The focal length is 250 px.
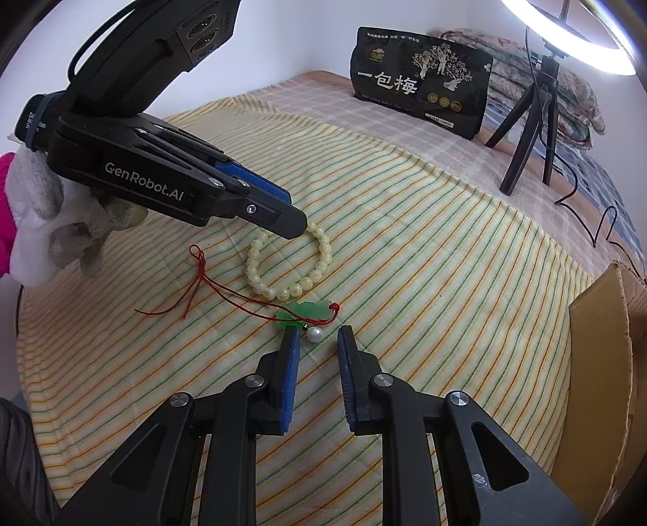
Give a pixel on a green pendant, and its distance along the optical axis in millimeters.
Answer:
(307,312), 133 millimeters

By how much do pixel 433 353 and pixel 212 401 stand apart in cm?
10.8

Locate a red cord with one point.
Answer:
[201,268]

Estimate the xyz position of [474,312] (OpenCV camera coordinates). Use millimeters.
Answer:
(96, 27, 129)

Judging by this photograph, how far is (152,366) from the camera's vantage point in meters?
0.114

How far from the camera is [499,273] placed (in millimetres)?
145

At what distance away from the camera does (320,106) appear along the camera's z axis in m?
0.323

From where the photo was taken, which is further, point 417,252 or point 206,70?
point 206,70

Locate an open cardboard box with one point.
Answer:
(602, 363)

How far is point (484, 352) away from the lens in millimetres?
114

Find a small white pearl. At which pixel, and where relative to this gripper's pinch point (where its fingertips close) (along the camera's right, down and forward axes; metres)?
(315, 334), offset (-0.003, -0.004, -0.007)

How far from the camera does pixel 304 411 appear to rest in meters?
0.103

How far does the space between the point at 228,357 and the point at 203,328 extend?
0.077 feet

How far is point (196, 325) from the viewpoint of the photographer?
0.130 meters

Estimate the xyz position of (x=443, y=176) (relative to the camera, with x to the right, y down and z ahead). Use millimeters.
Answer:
(123, -92, 211)

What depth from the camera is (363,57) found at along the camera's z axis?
0.304 meters

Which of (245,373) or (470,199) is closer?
(245,373)

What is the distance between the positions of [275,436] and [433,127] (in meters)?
0.399

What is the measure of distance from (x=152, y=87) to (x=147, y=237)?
0.127m

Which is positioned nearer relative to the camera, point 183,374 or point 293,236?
point 183,374

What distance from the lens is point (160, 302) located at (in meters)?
0.139

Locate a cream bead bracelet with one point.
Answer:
(323, 258)
